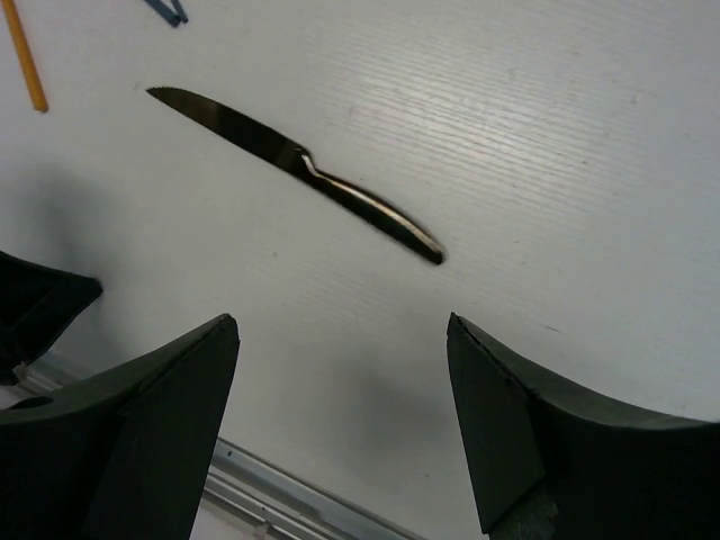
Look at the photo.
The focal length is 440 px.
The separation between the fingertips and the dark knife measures 147 mm.
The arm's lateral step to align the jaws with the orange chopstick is 225 mm to the left.
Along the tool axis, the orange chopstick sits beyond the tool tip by 222 mm.
